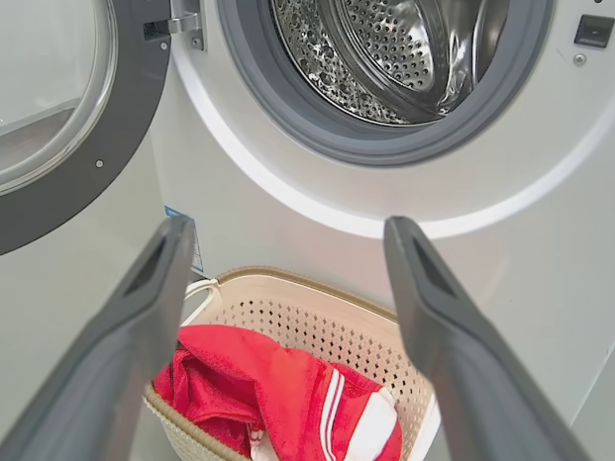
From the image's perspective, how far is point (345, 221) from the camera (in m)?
0.524

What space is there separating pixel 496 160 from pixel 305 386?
0.274 meters

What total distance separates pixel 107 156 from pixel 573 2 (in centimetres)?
41.8

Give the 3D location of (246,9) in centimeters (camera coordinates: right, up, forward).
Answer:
(-6.3, 23.0, 48.4)

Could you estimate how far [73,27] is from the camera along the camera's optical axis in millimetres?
392

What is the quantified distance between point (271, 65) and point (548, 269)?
1.086 ft

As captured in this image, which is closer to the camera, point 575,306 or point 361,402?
point 575,306

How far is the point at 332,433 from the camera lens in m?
0.504

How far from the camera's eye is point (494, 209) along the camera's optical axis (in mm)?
433

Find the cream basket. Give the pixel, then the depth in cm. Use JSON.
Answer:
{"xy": [270, 311], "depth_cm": 60.1}

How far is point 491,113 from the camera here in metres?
0.393

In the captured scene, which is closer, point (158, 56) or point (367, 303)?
point (158, 56)

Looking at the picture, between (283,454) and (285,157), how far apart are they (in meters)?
0.291

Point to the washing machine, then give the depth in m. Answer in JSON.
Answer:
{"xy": [527, 247], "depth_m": 0.424}

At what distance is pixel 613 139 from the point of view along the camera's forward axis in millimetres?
345

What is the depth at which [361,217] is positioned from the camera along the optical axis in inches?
20.44

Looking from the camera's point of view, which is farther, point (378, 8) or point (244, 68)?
point (378, 8)

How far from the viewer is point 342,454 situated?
0.491m

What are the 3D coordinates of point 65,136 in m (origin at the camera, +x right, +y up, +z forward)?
(-0.225, 0.087, 0.432)
